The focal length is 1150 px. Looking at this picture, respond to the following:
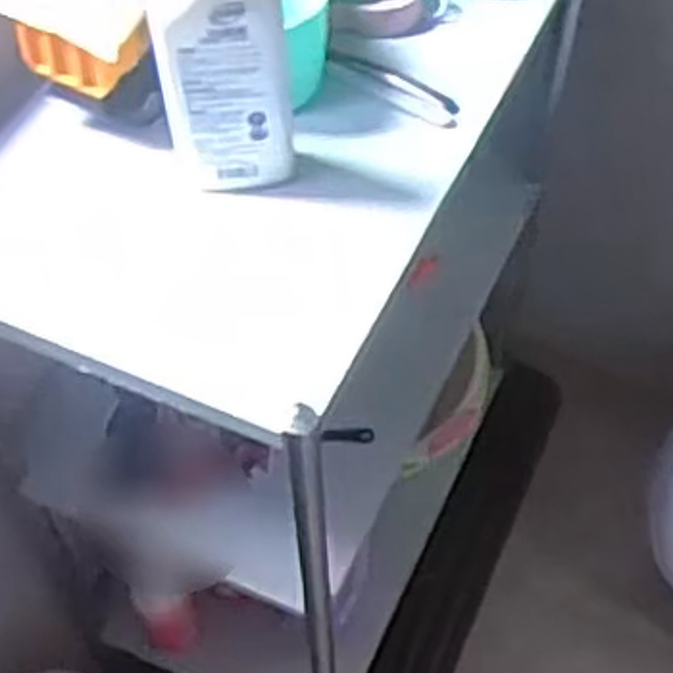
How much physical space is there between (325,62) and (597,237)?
1.892 ft

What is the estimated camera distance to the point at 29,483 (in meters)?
1.091

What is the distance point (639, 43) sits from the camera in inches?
45.98

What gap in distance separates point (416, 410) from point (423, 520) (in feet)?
0.538

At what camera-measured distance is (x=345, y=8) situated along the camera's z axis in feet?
3.111

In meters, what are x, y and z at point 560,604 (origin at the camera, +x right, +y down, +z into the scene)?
(0.294, 0.352, 1.491)

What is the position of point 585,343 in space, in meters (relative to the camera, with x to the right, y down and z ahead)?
(0.337, 0.009, 1.538)

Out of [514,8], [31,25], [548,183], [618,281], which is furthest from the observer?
[618,281]

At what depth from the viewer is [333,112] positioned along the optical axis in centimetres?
91.8

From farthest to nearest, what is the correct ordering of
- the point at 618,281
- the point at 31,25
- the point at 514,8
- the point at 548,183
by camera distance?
the point at 618,281, the point at 548,183, the point at 514,8, the point at 31,25

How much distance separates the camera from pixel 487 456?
5.094ft

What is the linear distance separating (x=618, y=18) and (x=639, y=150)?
7.34 inches

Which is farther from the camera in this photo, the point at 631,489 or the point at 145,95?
the point at 631,489

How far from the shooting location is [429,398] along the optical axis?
1372 millimetres

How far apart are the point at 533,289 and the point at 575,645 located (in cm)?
46.2

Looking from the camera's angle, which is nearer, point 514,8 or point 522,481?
point 514,8

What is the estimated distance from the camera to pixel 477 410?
145.8cm

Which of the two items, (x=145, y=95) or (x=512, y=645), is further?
(x=512, y=645)

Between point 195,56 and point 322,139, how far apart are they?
162mm

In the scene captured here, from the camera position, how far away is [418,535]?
4.768ft

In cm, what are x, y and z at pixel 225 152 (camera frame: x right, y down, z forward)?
(-7.9, -13.3, 84.3)

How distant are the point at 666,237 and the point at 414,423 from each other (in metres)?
0.386

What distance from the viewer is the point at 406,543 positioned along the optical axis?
144.5cm
